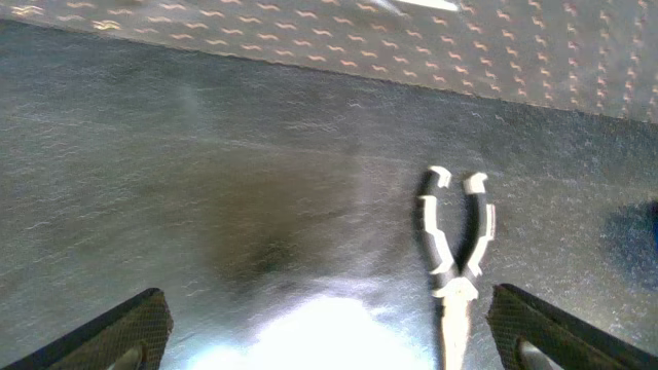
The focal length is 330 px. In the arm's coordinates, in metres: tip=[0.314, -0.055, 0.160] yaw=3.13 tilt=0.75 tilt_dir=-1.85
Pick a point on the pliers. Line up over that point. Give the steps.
Pliers: at (455, 291)
Spot straight below the gripper: (284, 284)
Gap right in the picture ≈ 0.128 m
Gap up in the picture ≈ -0.002 m
Picture right, in the arm's axes = (cos(yaw), sin(yaw)) = (cos(3.13), sin(3.13)) = (-1.000, 0.012)
Picture up, in the arm's axes = (-sin(yaw), cos(yaw)) = (-0.012, -1.000)
Move = gap right × picture right + gap up × picture up = 0.128 × (-1.000, 0.012) + (-0.002) × (-0.012, -1.000) = (-0.128, 0.004) m
Goal = tip + move = (0.314, -0.055) + (-0.128, 0.004) = (0.186, -0.051) m
Distance to move = √((-0.128)² + 0.004²) = 0.128 m
Lined up before the move (within 0.02 m)? 0.128 ≥ 0.02, so no
